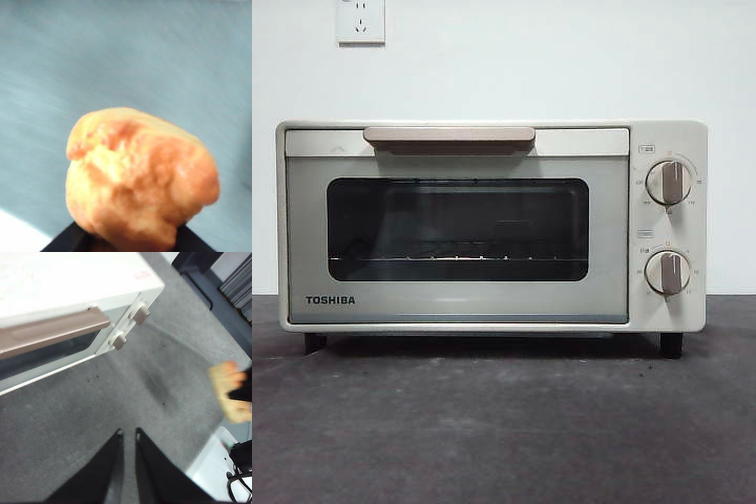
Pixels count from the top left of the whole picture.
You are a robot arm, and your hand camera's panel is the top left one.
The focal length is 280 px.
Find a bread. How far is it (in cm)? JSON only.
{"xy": [139, 181], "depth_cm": 8.0}
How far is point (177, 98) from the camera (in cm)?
29.1
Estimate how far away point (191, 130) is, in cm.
28.1
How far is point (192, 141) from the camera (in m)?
0.088
